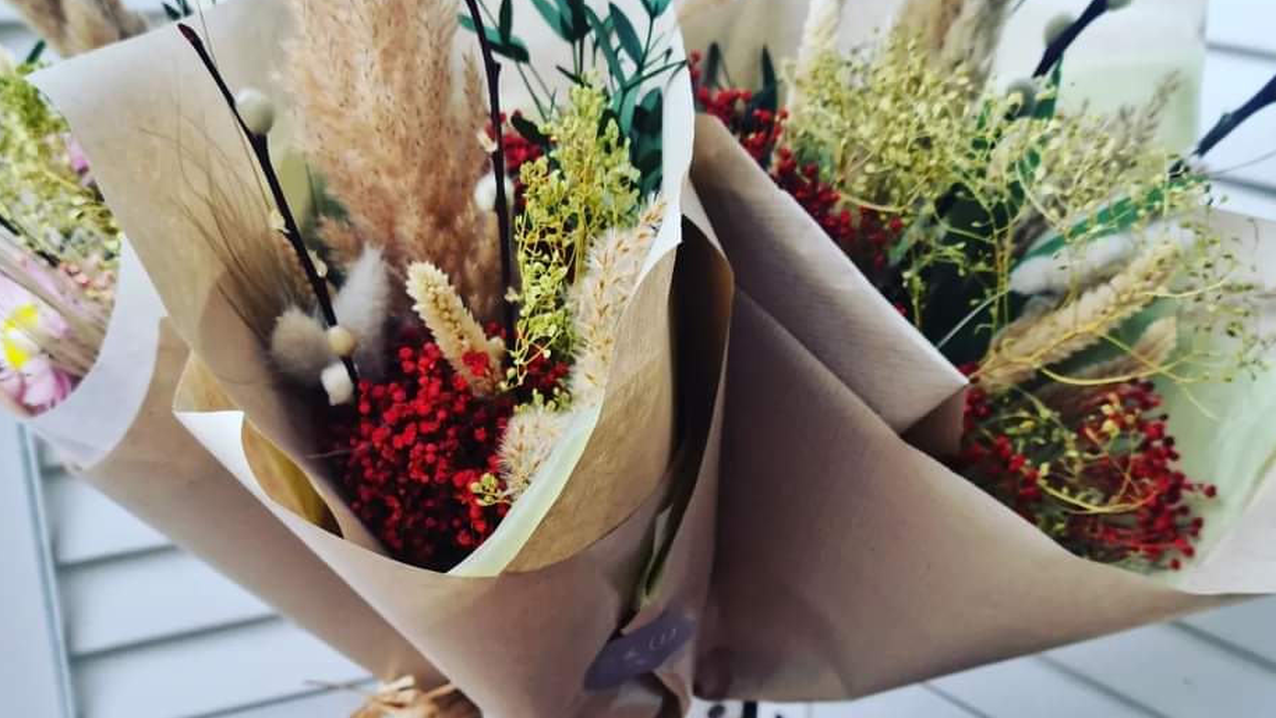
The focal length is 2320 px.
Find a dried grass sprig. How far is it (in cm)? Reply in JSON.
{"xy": [388, 84], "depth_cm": 74.8}
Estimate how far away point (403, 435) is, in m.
0.761
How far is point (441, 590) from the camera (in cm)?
73.6
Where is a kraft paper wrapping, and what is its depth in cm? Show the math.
Position in the image: (541, 547)
Edges: (89, 55), (688, 693)
Apparent size = √((688 - 89)² + (693 - 55)²) = 875 px
Real size ≈ 29.2 cm
Depth = focal length × real size / apparent size = 2320 × 29.2 / 875 = 77.4 cm
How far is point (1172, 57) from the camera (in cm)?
91.0
